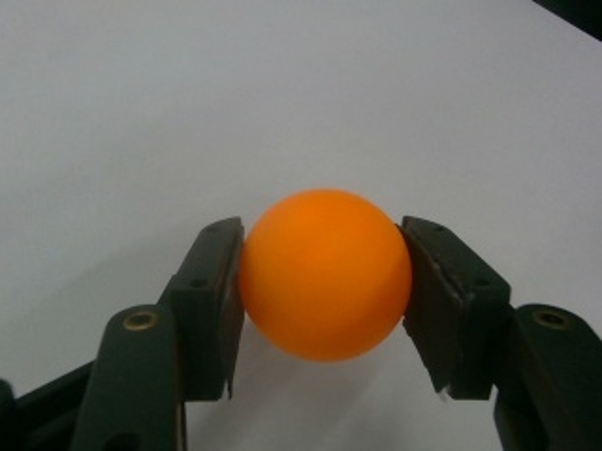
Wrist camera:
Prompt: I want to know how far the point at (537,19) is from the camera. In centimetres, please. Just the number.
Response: 32.1

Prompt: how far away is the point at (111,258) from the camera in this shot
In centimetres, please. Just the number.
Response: 13.2

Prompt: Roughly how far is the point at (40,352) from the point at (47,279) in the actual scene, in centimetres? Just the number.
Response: 2.3

